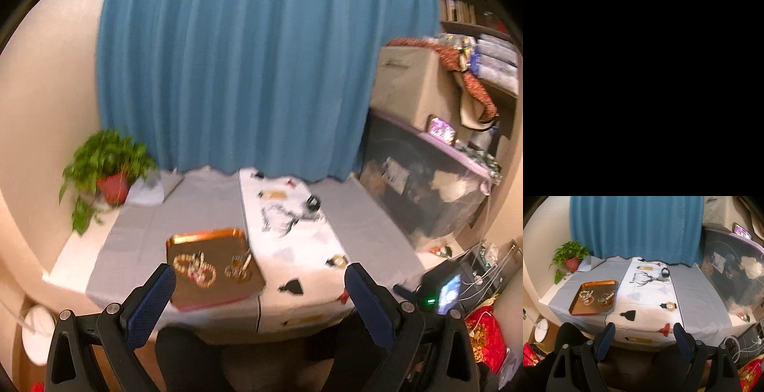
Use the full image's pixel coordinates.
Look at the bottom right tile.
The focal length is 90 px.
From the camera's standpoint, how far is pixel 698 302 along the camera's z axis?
43.9cm

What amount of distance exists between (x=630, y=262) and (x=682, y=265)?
0.483 meters

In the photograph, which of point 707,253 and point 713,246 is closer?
point 713,246

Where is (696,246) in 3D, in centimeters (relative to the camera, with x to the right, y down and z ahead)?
(44.3, -43.2, 60.0)

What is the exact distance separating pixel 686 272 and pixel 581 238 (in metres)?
1.059

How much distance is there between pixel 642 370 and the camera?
1.948 feet

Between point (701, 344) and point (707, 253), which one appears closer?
point (701, 344)

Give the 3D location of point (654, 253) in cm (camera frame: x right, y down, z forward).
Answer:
(9.3, -38.2, 72.4)

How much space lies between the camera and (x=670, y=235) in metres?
0.582

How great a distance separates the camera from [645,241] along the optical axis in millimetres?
673

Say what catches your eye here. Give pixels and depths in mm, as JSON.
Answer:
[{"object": "jewelry", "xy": [589, 301], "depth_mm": 421}]

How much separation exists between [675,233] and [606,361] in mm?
1195

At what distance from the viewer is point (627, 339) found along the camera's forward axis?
1.365ft

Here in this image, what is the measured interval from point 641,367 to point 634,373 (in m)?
0.087

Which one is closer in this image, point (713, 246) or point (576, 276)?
point (713, 246)

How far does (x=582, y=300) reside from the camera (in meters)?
0.424

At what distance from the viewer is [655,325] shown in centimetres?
34.7

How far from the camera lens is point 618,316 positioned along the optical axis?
370mm
